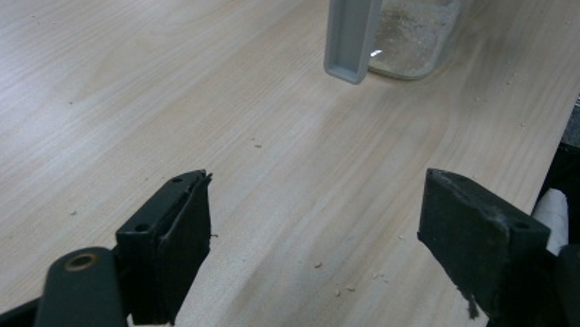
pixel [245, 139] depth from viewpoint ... 0.172 m.
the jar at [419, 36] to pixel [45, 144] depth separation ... 0.038 m.
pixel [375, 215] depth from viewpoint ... 0.144 m.
